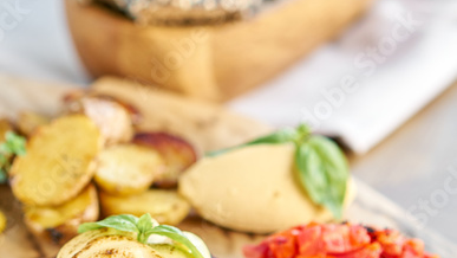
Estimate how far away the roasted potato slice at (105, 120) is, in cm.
73.4
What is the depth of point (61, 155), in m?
0.715
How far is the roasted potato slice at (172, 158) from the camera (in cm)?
72.9
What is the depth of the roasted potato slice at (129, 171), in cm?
71.7
